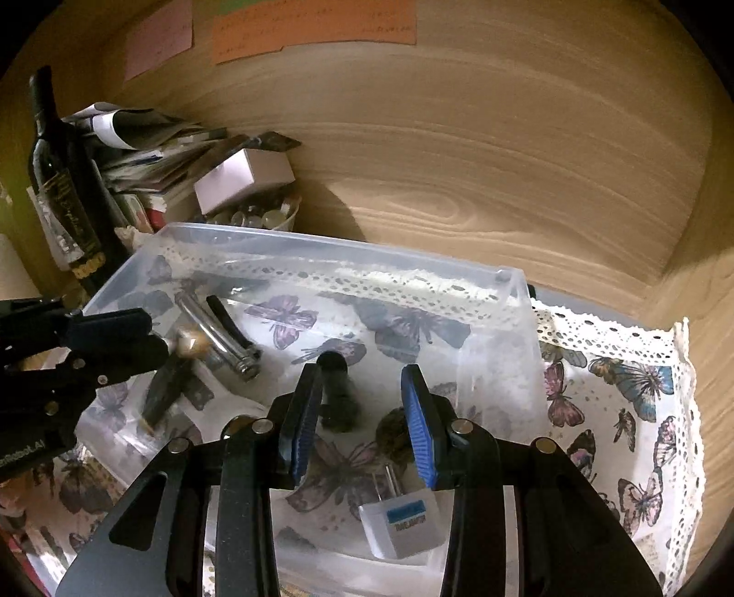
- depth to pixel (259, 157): 210 millimetres
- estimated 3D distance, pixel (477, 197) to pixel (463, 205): 16 millimetres
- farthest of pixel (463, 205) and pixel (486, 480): Pixel (463, 205)
